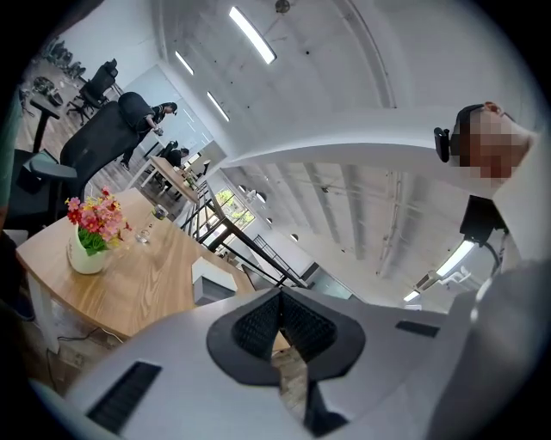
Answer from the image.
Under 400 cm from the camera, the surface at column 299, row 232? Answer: No.
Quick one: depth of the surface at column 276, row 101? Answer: Roughly 265 cm.
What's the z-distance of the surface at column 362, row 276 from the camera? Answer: Roughly 504 cm.
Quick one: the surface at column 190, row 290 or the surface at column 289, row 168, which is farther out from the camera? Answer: The surface at column 289, row 168.
